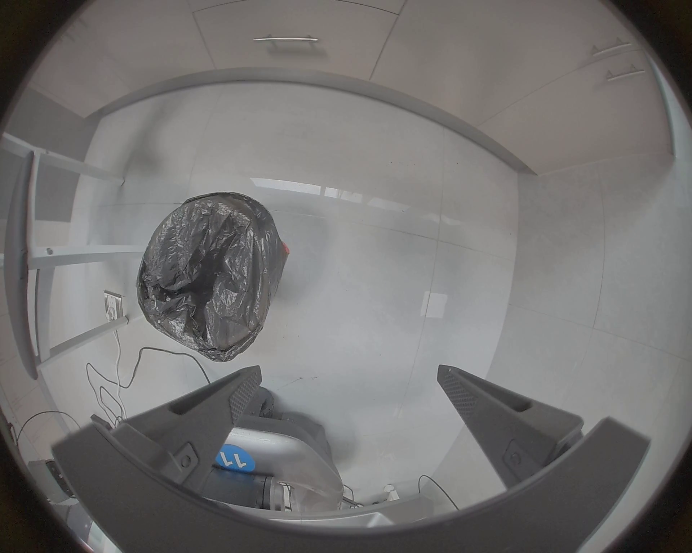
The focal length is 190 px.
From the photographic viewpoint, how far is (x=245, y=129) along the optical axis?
0.431m

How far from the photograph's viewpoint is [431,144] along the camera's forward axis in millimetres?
538

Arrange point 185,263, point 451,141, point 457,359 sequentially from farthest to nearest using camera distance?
point 457,359 > point 451,141 > point 185,263

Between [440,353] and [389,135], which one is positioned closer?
[389,135]

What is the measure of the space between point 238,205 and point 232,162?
34.2 centimetres

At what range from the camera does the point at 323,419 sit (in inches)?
22.81

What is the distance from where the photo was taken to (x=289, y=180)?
478 millimetres

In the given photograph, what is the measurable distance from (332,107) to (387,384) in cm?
95.4

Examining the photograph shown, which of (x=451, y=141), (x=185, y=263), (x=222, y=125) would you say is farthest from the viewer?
(x=451, y=141)

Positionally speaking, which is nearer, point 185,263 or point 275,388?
point 185,263

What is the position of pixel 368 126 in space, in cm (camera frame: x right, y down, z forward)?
(7.4, -47.9, 49.5)

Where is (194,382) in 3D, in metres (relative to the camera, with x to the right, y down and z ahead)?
(-0.519, 0.362, 0.483)

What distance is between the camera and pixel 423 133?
1.733 ft

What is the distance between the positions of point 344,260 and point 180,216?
1.318ft

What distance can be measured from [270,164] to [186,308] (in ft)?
1.412

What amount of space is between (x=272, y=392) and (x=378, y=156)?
2.726 ft

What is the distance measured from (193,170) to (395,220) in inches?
25.34

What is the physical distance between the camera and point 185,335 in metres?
0.237

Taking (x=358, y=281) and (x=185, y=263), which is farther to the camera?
(x=358, y=281)

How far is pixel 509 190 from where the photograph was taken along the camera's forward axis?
62.8cm

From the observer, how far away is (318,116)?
18.30 inches

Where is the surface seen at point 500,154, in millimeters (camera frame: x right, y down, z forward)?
(677, -531, 573)

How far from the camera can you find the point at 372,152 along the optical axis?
50.8cm
